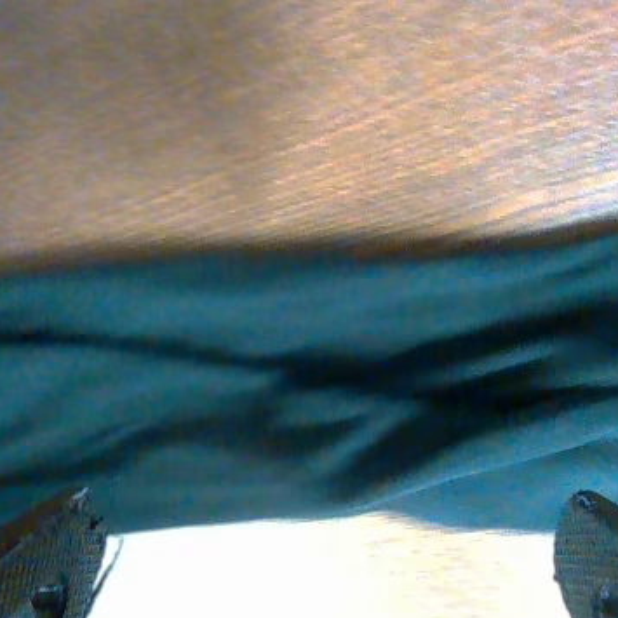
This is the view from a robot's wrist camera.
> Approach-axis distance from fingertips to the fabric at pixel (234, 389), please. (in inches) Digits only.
5.1
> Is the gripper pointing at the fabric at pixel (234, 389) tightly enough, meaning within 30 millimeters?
No.
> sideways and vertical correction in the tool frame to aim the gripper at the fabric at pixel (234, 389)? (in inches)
left 1.6, down 2.2
